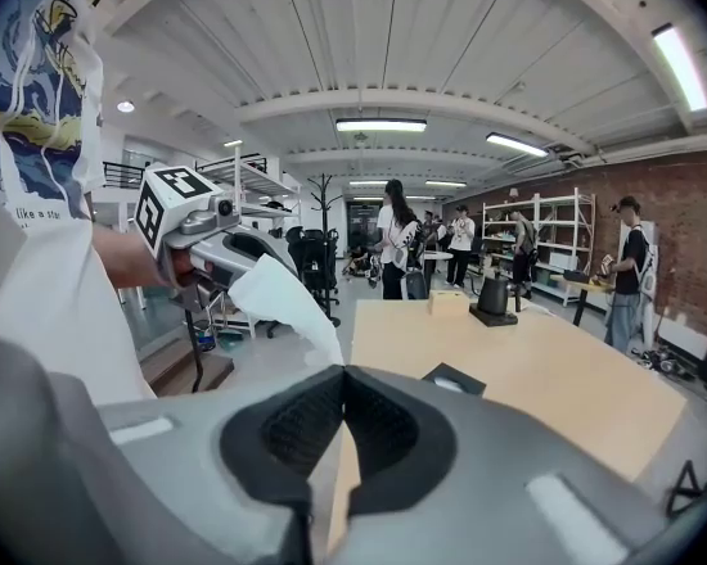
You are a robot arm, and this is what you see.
[request] Need the farther of the surface at (495, 204) and the tissue at (278, 302) from the camera.
A. the tissue at (278, 302)
B. the surface at (495, 204)
[reply] B
[request] For the log: distance between the tissue at (278, 302) and the surface at (500, 225)?
A. 3.51 m
B. 2.08 m
C. 5.95 m
D. 10.07 m
[reply] C
[request] The surface at (287, 102) is how far from the camera?
A. 1.76 m
B. 0.82 m
[reply] A
[request] How far are the surface at (363, 148) and the surface at (337, 326) from each other?
A. 5.91 m
B. 2.12 m
C. 3.54 m
D. 9.86 m
[reply] C
[request] What depth would a depth sensor at the camera report for the surface at (469, 379)?
A. 0.36 m
B. 0.75 m
[reply] A
[request] which is nearer, the surface at (338, 325) or the surface at (500, 225)
A. the surface at (500, 225)
B. the surface at (338, 325)
[reply] B
